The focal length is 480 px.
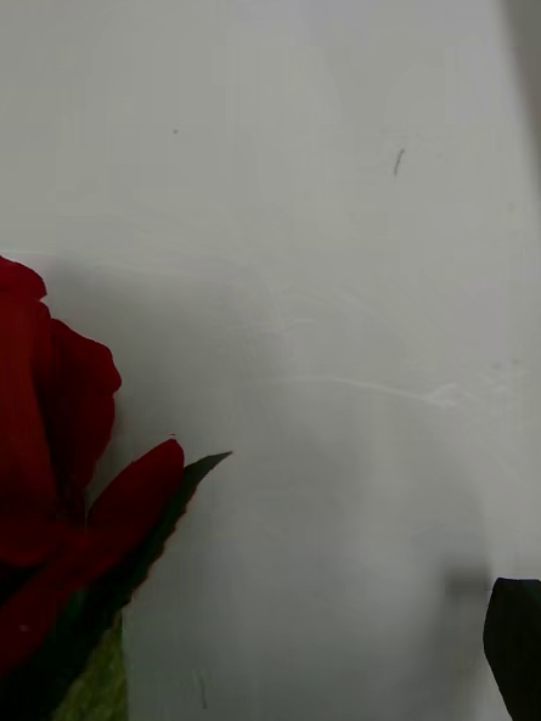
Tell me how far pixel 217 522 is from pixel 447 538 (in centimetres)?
5.3

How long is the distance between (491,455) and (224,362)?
65 mm

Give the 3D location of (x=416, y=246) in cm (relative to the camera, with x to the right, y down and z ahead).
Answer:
(3.3, -2.6, 10.9)

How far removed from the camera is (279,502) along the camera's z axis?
110 millimetres

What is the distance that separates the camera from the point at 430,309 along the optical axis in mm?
109

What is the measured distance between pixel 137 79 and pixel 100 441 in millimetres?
82

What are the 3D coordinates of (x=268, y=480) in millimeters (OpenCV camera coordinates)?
(-1, 28, 110)

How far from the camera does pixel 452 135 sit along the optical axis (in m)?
0.11

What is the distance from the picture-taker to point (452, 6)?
0.353 ft

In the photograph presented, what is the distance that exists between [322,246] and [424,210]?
0.96 inches

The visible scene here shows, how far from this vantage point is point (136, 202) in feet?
0.36

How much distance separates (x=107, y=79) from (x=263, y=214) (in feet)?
0.16

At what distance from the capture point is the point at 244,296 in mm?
109

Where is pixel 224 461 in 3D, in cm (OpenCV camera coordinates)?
(-1.1, 2.3, 11.0)

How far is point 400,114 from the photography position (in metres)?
0.11

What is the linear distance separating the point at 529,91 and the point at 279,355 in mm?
82

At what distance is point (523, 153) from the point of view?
10.8cm

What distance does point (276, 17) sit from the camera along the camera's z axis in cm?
10.8
